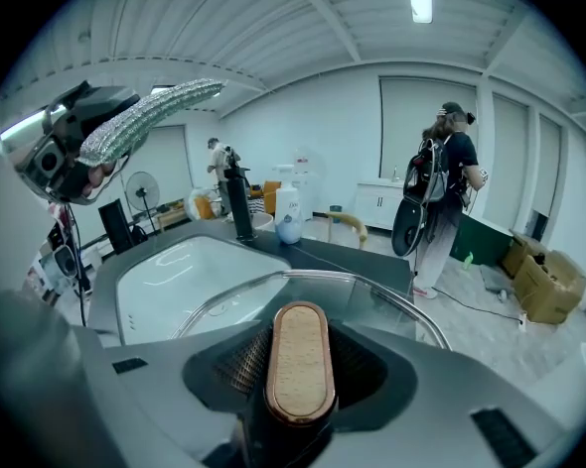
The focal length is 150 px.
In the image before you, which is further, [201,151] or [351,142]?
[201,151]

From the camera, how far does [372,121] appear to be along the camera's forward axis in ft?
6.296

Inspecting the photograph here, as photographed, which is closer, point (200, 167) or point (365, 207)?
point (365, 207)

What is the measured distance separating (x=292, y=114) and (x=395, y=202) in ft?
8.216

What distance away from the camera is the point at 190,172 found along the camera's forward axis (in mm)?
3567

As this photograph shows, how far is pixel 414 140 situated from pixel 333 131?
1336mm

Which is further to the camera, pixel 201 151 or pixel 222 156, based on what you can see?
pixel 201 151

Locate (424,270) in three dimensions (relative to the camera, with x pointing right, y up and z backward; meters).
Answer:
(1.033, -0.266, -0.909)

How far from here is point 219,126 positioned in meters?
3.638

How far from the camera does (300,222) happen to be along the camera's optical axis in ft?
1.097

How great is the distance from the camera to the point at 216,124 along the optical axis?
3.558 metres

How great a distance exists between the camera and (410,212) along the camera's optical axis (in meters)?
0.874

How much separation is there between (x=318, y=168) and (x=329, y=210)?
839 millimetres

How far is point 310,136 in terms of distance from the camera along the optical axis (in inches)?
100.21

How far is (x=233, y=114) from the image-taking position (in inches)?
128.86

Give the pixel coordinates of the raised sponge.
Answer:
[149, 116]

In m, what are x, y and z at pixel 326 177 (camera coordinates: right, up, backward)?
(0.609, 1.051, -2.674)

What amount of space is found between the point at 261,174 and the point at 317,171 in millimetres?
1454
